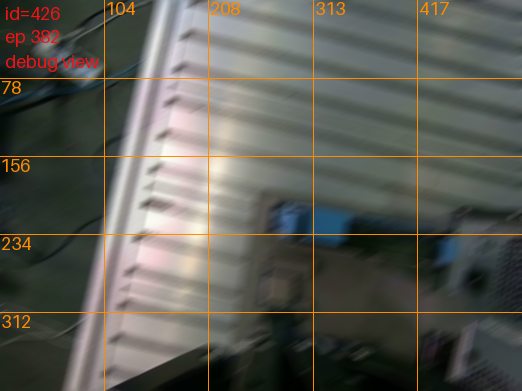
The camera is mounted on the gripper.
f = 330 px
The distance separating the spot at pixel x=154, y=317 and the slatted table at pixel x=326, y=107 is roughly 31.6 centimeters.
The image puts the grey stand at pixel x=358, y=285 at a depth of 36.8 centimeters.
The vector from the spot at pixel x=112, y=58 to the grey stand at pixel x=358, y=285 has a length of 124.9 centimeters.
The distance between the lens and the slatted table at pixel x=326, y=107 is 38.0 centimeters.
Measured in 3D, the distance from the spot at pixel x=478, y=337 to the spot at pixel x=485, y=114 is 25.4 centimeters.
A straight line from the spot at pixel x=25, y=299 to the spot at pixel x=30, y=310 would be 4.3 centimeters long.
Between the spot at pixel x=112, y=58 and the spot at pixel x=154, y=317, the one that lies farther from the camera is the spot at pixel x=112, y=58.
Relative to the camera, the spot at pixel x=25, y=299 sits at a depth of 118.8 centimeters.
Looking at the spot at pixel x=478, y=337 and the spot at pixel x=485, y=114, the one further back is the spot at pixel x=485, y=114.
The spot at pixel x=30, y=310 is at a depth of 118.8 centimeters.
